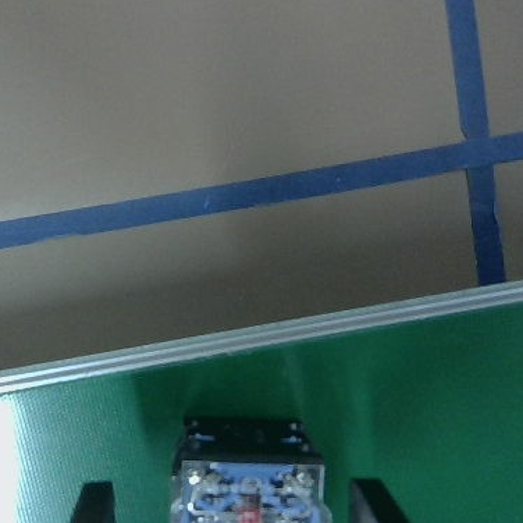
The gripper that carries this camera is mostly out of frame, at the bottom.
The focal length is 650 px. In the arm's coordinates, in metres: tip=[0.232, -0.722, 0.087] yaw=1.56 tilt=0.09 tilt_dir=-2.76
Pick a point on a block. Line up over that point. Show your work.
Block: at (249, 516)
Going straight down, the gripper lands at: (229, 510)
Gap right in the picture: about 0.005 m
Gap up in the picture: about -0.001 m
Picture right, in the arm's axes = (cos(yaw), sin(yaw)) = (cos(1.56), sin(1.56)) = (0.011, 1.000)
Picture up, in the arm's axes = (-sin(yaw), cos(yaw)) = (-1.000, 0.011)
Move = gap right * picture right + gap up * picture up = 0.005 * (0.011, 1.000) + (-0.001) * (-1.000, 0.011) = (0.001, 0.005) m
New position = tip + move = (0.232, -0.722) + (0.001, 0.005) = (0.233, -0.717) m
Distance to move = sqrt(0.001^2 + 0.005^2) = 0.005 m
Lined up before the move (within 0.02 m)? 0.005 < 0.02, so yes
